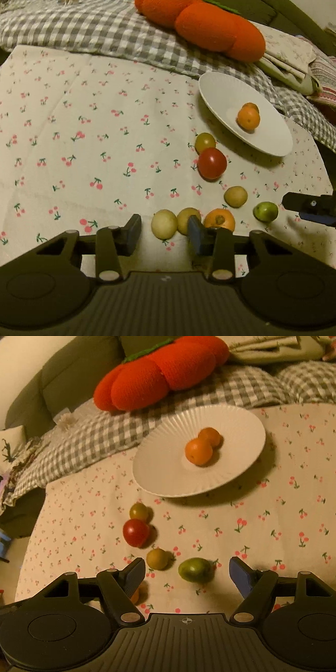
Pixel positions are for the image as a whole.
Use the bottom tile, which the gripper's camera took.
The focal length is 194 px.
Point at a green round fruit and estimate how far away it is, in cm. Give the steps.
Location: (194, 570)
Edges: (178, 566), (214, 574)
Apparent span = √((214 - 178)² + (574 - 566)²) = 37 px
Real span ≈ 4.0 cm
Depth = focal length × real span / apparent span = 194 × 4.0 / 37 = 21.0 cm
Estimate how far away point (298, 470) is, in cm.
23.1
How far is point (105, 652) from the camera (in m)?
0.039
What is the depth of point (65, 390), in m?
0.718
